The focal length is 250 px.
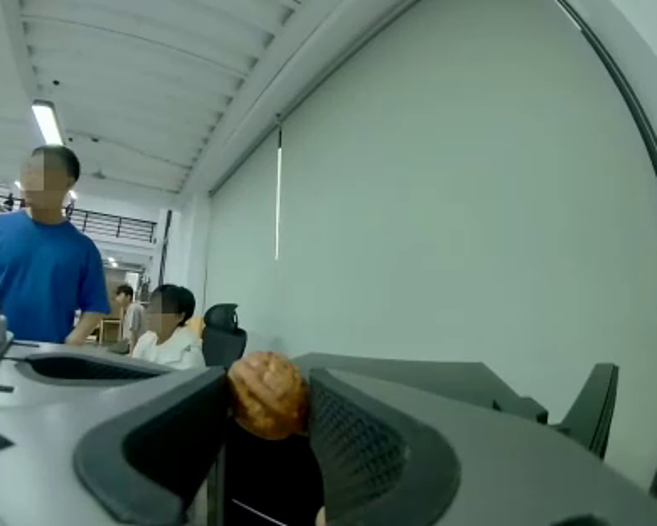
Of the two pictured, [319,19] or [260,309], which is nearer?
[319,19]

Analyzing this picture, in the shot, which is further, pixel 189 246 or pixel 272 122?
pixel 189 246

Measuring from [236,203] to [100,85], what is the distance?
171.4 cm

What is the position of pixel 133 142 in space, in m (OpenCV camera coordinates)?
(-2.200, -1.415, 2.195)

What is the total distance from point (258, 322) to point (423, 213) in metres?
1.314

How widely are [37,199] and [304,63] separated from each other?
1603mm

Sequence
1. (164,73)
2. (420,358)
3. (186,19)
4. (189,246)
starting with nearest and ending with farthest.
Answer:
1. (420,358)
2. (186,19)
3. (164,73)
4. (189,246)

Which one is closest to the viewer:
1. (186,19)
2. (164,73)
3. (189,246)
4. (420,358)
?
(420,358)

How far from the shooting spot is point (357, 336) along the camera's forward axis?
1.102 metres

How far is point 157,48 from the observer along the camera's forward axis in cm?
121.0

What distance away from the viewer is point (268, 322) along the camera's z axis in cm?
163.2

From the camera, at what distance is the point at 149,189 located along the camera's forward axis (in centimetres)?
327.6

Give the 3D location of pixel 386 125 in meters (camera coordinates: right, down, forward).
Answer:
(0.283, -0.614, 1.078)

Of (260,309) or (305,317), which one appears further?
(260,309)

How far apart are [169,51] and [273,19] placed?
2.693 ft

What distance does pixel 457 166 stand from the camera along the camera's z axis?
84.5 cm

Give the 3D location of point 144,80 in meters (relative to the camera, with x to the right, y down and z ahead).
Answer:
(-1.465, -1.548, 1.447)

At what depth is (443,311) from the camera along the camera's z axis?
85.0 centimetres

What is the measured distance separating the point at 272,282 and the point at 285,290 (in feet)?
0.588

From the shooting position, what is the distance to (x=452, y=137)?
857 mm

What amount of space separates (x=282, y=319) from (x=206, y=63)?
6.545ft

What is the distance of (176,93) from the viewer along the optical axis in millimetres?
1693

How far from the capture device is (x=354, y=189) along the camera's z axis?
3.939 feet
